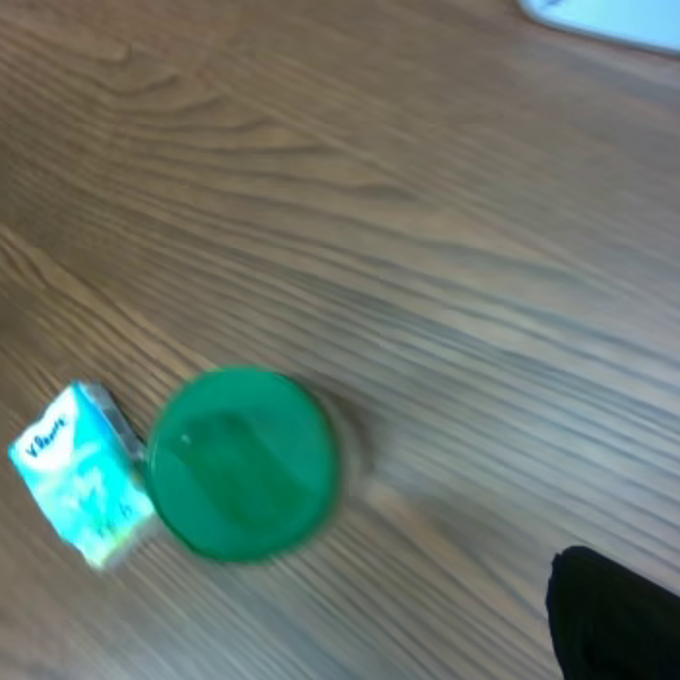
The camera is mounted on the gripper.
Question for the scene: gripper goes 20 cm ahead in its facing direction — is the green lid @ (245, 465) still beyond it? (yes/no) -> No
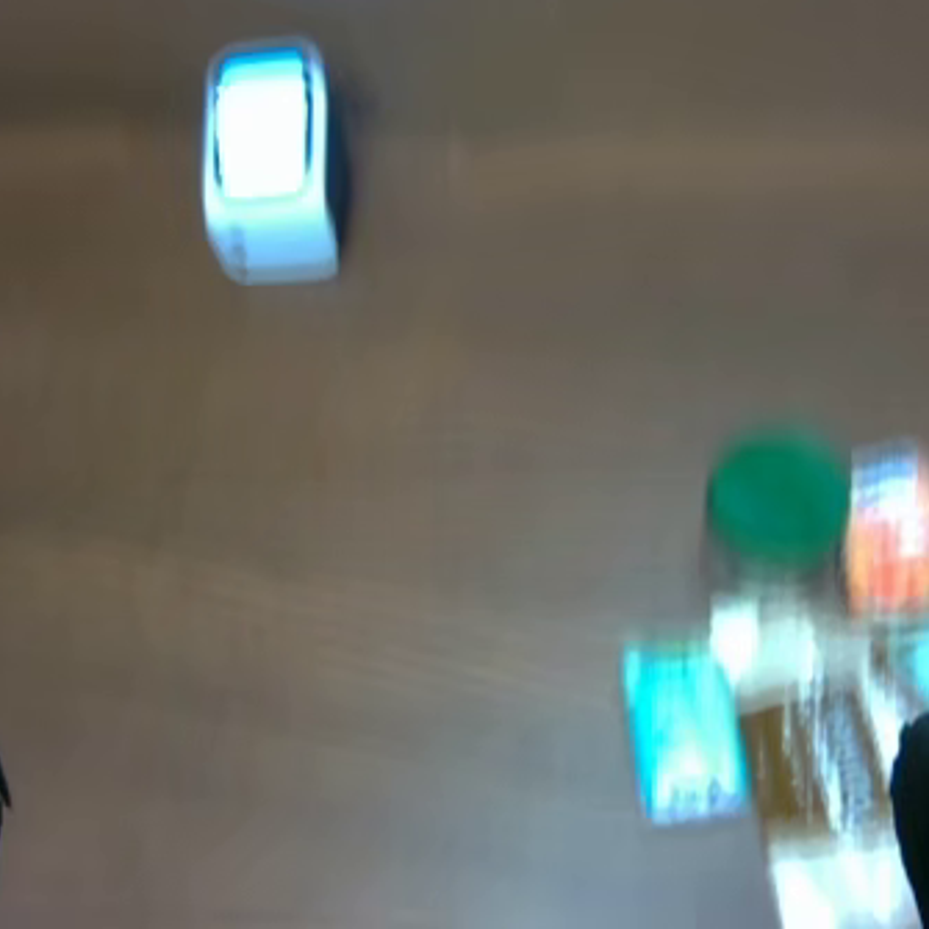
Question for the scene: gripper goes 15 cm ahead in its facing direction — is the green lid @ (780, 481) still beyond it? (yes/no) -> Yes
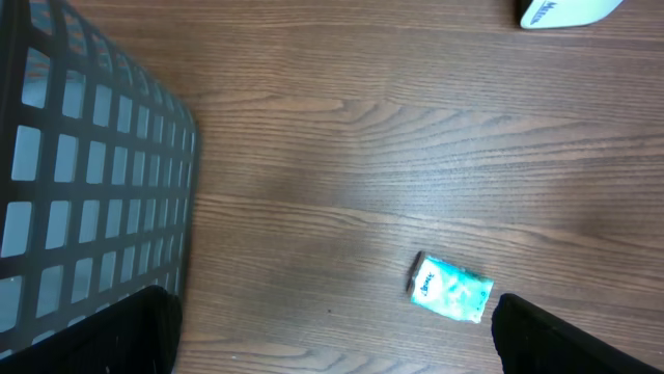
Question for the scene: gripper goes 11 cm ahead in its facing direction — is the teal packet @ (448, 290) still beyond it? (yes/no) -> Yes
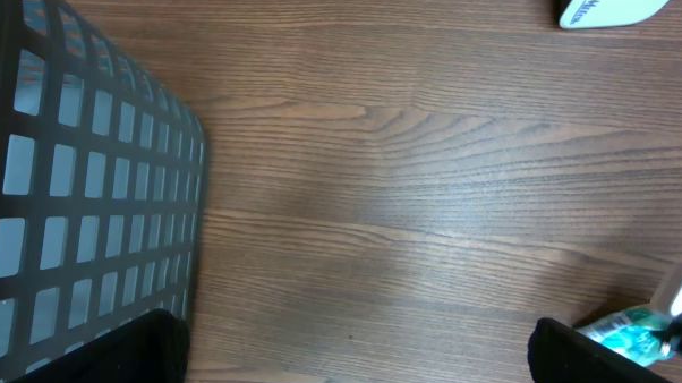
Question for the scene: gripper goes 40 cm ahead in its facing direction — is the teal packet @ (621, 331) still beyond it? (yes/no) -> No
